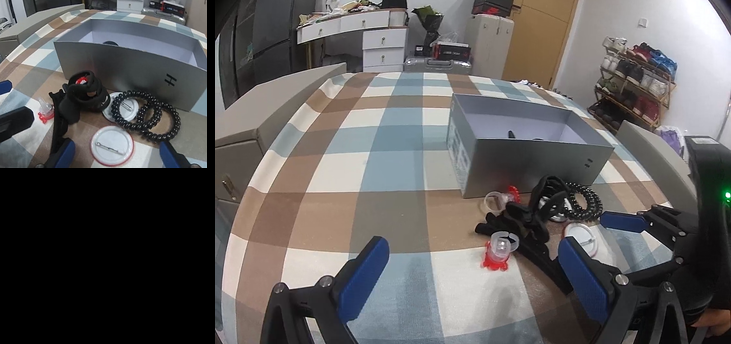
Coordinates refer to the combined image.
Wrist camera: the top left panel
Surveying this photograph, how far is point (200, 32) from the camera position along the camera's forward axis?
1.201ft

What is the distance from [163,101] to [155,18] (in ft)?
1.42

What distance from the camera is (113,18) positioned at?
16.20 inches

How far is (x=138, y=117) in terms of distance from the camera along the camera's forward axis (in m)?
0.12

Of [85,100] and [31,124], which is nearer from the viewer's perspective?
[31,124]

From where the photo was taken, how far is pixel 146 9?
1122 mm

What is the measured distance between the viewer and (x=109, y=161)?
0.325 feet

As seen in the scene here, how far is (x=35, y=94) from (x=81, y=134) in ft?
0.34

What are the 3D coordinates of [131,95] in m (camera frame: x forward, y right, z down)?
(0.142, 0.032, 0.013)

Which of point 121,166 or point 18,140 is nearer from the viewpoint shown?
point 121,166

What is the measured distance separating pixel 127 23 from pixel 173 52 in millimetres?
90

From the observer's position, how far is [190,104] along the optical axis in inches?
4.79

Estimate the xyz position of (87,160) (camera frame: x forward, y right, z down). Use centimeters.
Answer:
(10.2, -1.7, 7.1)

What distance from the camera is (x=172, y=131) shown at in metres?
0.11

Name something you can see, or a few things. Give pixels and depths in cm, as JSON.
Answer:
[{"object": "grey open box", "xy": [135, 66], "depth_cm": 12.2}, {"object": "black hair clip", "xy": [73, 108], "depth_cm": 12.4}]

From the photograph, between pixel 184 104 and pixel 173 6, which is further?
pixel 173 6

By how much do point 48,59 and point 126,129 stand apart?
20.8 cm

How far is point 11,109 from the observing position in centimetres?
15.7
